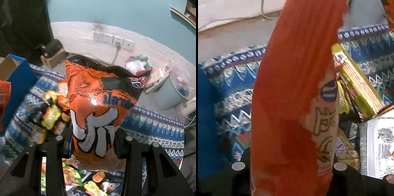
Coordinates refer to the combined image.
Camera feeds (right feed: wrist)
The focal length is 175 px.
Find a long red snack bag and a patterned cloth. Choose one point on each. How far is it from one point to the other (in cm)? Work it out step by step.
Long red snack bag: at (297, 78), depth ≈ 5.8 cm
Patterned cloth: at (237, 89), depth ≈ 28.1 cm
Gap in the image plane ≈ 8.6 cm
Depth gap = 28.1 - 5.8 = 22.3 cm
Distance = sqrt(gap in the image plane^2 + depth gap^2) = sqrt(8.6^2 + 22.3^2) = 23.9 cm
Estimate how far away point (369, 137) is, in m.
0.218
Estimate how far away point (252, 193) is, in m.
0.066
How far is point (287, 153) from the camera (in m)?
0.061
